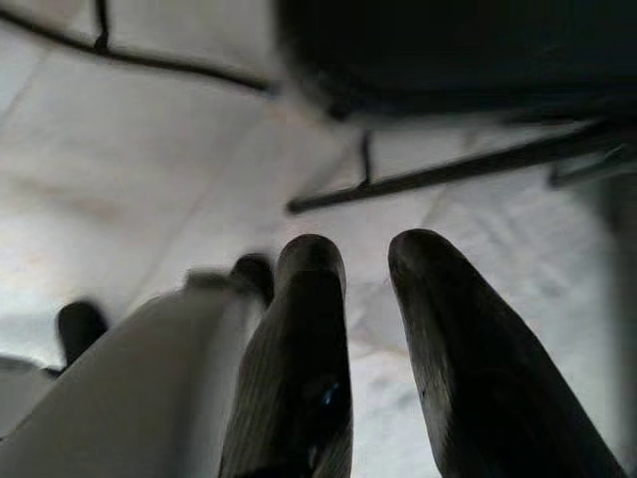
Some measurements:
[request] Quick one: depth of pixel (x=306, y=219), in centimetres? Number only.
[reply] 63.4
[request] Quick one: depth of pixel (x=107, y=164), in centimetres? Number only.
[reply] 60.6
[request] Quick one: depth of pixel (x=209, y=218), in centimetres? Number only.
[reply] 62.1
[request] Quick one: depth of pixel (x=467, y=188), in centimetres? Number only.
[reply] 66.0
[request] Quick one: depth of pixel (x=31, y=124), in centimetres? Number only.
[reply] 59.9
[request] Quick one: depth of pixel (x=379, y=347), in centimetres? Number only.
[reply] 65.6
